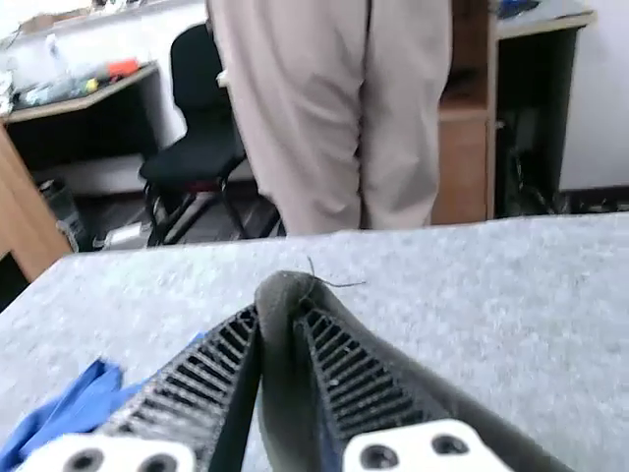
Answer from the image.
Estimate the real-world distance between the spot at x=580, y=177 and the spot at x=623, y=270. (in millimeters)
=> 964 mm
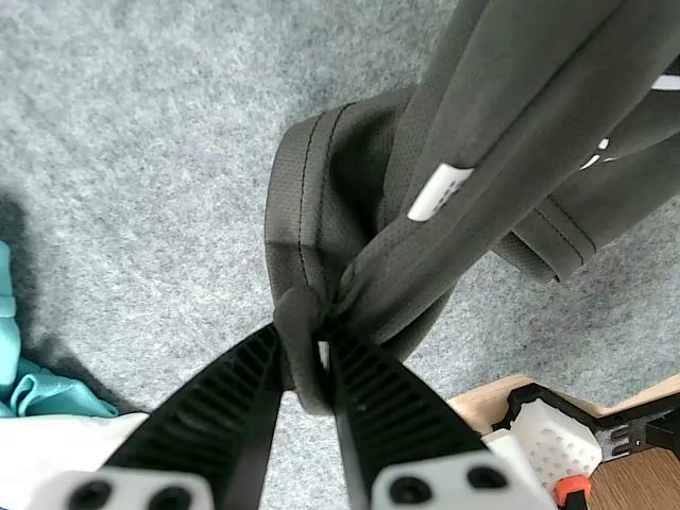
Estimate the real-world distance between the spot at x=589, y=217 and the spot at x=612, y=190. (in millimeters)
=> 11 mm
